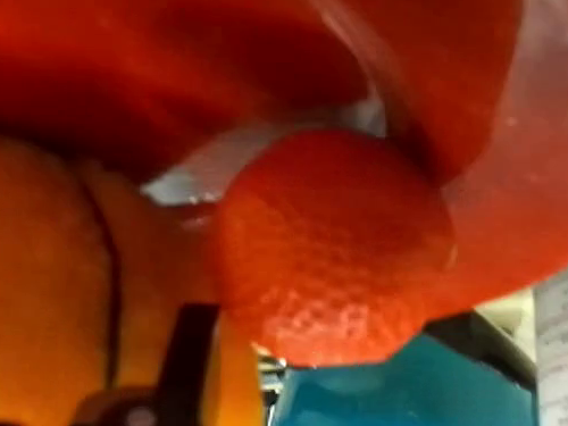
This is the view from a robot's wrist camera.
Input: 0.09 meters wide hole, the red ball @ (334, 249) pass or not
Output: yep
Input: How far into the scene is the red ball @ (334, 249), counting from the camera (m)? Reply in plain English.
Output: Roughly 0.134 meters from the viewpoint.
